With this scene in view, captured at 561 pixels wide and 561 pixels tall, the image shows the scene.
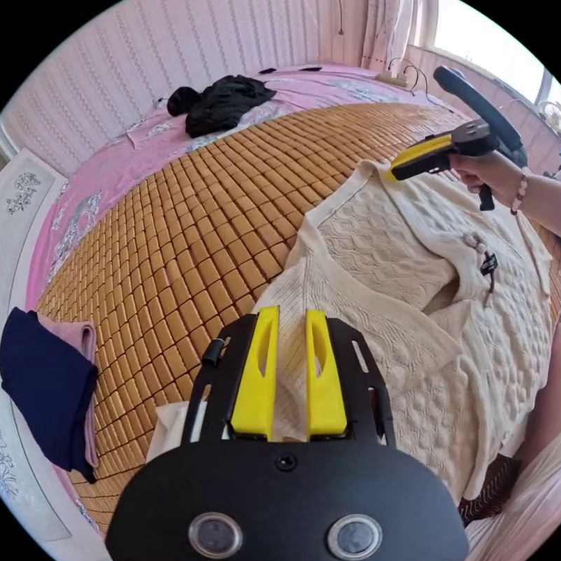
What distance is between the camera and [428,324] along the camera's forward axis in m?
0.168

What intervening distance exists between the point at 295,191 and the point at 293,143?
169 mm

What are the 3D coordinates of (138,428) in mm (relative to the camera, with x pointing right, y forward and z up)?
(-206, 180, -194)

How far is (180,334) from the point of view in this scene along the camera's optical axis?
0.225 m

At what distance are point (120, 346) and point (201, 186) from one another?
31.0cm

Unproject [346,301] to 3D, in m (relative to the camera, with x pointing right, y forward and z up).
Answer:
(0.069, 0.199, -0.021)

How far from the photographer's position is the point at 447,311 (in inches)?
6.93

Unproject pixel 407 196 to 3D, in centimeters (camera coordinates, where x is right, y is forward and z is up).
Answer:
(20.8, 27.4, 14.9)

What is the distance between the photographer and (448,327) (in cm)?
17.1

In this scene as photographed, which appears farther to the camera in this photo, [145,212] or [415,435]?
[145,212]

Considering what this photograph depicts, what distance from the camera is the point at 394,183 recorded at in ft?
0.937

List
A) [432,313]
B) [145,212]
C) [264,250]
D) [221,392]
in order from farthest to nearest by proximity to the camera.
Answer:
[145,212] > [264,250] > [432,313] > [221,392]

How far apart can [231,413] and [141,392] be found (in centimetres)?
24.5

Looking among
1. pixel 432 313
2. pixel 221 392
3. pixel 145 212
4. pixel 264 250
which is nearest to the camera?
pixel 221 392

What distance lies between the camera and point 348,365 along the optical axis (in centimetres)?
7.6

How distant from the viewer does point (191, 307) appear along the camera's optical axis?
0.238m

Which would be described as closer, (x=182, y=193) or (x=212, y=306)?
(x=212, y=306)

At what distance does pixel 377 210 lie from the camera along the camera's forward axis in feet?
0.870

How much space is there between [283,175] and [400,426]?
0.399 meters

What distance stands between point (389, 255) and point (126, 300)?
395mm

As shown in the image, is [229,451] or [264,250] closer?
[229,451]

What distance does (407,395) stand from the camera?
0.495ft

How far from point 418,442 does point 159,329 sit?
0.344 meters
